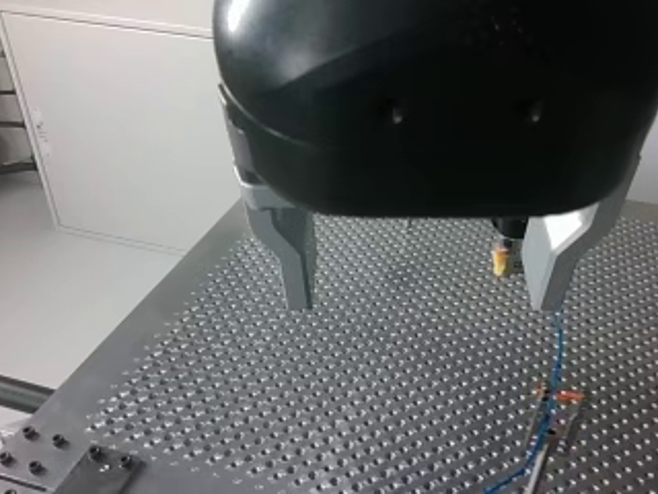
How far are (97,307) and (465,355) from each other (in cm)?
141.8

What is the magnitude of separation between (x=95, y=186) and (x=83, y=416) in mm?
1497

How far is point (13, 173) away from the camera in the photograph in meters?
2.430

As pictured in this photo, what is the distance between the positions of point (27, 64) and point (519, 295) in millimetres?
1587

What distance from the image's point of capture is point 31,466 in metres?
0.556

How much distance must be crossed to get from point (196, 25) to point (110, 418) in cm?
121.0

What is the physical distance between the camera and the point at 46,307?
1.843 metres

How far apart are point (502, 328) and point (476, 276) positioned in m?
0.102

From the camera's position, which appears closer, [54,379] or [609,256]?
[609,256]

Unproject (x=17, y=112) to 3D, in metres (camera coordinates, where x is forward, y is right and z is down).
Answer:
(2.182, -1.031, -0.446)

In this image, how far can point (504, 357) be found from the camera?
0.672 metres

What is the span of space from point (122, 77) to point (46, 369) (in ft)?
2.578

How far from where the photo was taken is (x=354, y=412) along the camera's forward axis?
607mm

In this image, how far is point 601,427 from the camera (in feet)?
1.937

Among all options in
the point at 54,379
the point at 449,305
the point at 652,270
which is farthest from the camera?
the point at 54,379

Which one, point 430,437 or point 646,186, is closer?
point 430,437

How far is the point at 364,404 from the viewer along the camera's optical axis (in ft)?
2.020

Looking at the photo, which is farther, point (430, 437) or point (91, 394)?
point (91, 394)

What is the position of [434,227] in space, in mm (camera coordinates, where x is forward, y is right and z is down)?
(895, 153, -28)

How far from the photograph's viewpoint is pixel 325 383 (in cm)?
63.9

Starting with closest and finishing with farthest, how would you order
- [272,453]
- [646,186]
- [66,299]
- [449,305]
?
[272,453] → [449,305] → [646,186] → [66,299]

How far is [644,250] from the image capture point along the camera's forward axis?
2.796 feet

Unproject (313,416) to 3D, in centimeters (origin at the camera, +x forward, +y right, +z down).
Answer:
(60.2, -1.5, 16.4)
